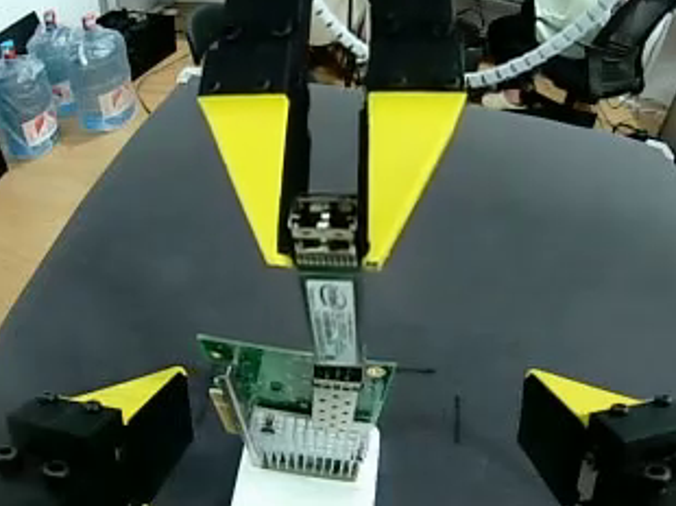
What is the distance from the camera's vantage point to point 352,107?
0.526 meters

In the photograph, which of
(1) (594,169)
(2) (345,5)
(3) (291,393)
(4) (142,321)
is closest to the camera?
(3) (291,393)

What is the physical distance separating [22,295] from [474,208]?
41.1 centimetres

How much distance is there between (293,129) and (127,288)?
0.885 feet

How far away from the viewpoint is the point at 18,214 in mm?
1376

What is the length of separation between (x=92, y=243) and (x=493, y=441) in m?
0.348

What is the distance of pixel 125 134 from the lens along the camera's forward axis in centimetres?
173.0

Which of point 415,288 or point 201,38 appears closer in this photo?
point 415,288

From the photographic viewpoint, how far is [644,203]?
44.1 cm

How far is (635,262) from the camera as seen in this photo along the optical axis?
379 mm

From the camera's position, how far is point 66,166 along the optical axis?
5.141ft

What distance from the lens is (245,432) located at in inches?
7.45

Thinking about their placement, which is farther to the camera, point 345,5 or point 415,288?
point 345,5

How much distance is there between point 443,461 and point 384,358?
0.083 m

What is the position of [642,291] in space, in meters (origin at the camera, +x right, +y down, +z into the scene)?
(0.278, 0.042, 0.355)

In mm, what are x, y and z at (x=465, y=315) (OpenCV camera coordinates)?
(96, 48, 338)

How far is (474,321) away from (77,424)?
30.4 centimetres

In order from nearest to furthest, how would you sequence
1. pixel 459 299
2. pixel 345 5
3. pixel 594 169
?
pixel 459 299
pixel 594 169
pixel 345 5

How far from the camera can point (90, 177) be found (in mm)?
1537

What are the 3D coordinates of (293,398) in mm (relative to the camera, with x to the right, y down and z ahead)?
(-17, 56, 169)

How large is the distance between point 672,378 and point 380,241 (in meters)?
0.339

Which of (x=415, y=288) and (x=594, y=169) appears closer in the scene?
(x=415, y=288)

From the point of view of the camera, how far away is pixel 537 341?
1.057 feet
